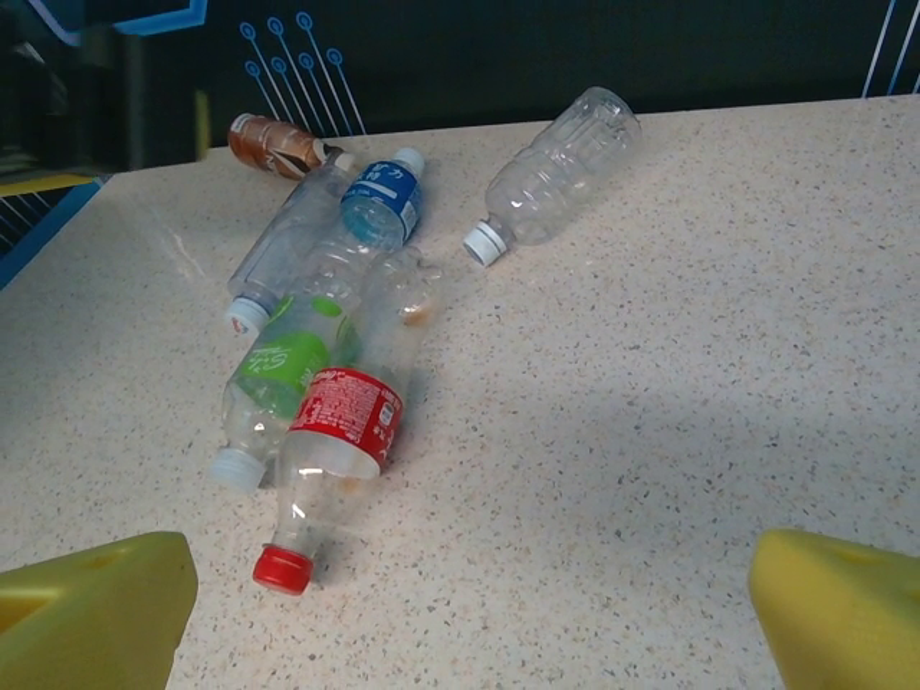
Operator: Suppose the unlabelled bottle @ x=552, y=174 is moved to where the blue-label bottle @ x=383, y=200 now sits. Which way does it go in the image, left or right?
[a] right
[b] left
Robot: b
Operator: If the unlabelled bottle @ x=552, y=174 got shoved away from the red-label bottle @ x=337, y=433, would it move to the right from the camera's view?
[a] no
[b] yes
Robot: b
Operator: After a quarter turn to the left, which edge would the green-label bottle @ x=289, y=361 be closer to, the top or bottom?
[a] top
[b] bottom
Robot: b
